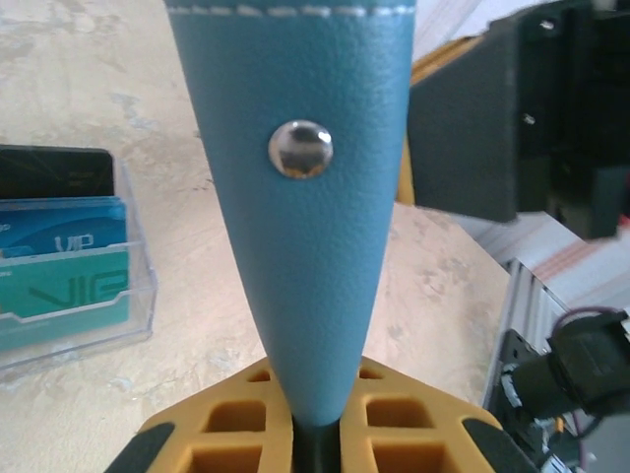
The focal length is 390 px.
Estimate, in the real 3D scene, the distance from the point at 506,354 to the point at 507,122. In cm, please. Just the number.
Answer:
46.2
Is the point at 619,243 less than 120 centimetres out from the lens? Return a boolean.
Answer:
True
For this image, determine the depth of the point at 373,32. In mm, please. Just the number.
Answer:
40
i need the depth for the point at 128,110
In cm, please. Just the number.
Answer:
40.9
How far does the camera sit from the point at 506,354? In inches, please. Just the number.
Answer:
19.2
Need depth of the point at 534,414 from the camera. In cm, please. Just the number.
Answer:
42.1
